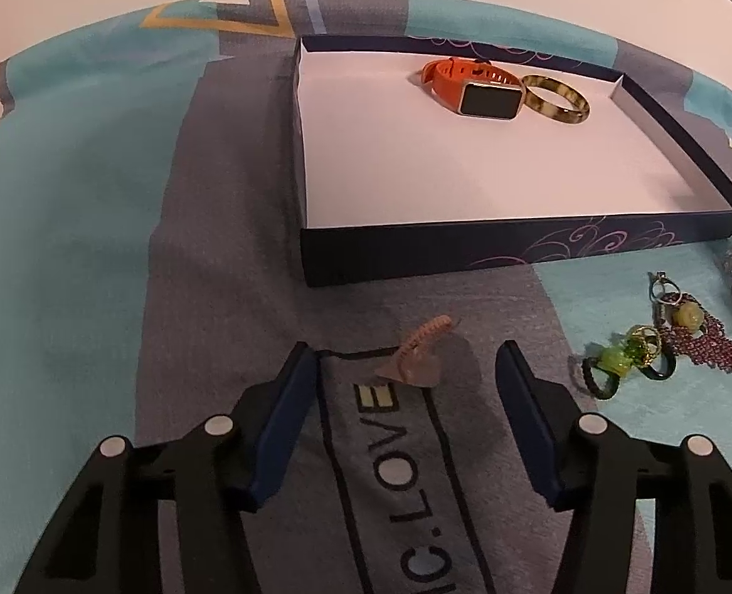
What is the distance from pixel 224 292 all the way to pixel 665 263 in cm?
22.3

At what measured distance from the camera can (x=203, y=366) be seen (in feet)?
0.413

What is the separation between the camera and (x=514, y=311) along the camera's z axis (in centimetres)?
14.8

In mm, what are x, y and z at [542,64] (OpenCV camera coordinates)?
(142, -189, 249)

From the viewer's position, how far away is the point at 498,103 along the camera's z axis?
21.2 centimetres

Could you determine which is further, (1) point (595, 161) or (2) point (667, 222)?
(1) point (595, 161)

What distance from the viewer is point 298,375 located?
10.8 cm

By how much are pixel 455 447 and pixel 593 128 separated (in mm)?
257

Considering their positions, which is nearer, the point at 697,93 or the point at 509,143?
the point at 509,143

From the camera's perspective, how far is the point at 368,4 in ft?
0.853

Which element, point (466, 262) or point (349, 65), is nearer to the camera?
point (466, 262)

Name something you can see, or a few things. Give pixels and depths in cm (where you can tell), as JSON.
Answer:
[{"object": "teal-and-grey printed blanket", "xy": [58, 255]}, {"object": "pale round charm", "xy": [688, 314], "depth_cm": 13.9}, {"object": "mottled gold-and-brown bangle", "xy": [557, 99]}, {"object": "green bead hair ties", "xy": [629, 359]}, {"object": "small pink hair clip", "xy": [413, 356], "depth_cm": 12.2}]

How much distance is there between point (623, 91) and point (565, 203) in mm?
204

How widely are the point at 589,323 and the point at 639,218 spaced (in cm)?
5.6

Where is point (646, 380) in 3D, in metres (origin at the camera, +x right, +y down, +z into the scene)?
(0.118, 0.040, 0.131)

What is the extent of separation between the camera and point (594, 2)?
267 mm

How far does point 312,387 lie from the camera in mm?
119

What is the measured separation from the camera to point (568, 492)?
61 mm
